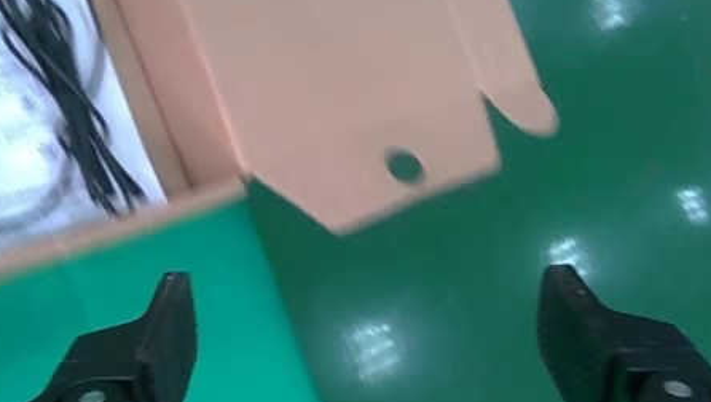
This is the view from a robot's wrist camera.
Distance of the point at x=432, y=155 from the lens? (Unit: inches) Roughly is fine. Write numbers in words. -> sixteen inches
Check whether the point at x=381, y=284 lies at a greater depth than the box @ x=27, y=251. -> yes
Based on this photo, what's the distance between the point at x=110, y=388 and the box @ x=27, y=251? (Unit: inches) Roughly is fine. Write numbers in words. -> eight inches
